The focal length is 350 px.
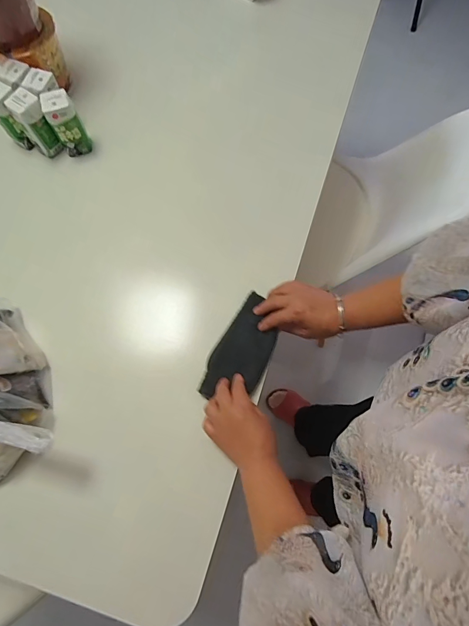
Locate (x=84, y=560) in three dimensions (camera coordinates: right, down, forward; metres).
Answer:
(-0.211, 0.350, 0.485)

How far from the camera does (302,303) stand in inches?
20.62

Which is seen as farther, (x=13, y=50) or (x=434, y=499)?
(x=13, y=50)

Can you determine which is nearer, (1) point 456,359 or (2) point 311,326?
(1) point 456,359

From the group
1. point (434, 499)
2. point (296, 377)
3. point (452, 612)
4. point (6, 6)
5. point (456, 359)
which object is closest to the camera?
point (452, 612)

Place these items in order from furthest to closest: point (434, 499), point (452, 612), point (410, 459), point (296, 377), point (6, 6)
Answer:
1. point (296, 377)
2. point (6, 6)
3. point (410, 459)
4. point (434, 499)
5. point (452, 612)

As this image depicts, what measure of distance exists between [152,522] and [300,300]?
401 millimetres

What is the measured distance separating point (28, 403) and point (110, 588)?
0.280 meters

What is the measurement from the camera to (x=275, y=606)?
0.937ft

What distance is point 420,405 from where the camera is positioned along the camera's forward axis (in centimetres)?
25.8

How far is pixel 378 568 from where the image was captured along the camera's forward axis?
23.1 cm

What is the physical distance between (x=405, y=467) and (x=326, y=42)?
0.964m

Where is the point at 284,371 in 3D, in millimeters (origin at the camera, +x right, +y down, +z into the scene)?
(228, 270, 1589)

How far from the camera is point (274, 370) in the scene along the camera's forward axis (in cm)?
159.0

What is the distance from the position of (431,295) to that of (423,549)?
0.917ft

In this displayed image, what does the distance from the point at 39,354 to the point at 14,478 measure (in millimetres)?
186

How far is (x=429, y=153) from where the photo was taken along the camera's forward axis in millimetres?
818

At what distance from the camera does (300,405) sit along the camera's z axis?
1.223 metres

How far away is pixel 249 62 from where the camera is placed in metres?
0.908

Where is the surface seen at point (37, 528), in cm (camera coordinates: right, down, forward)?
(-28.3, 31.1, 49.7)

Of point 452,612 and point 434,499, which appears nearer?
point 452,612

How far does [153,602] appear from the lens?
469 mm

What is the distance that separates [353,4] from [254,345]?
2.708 ft
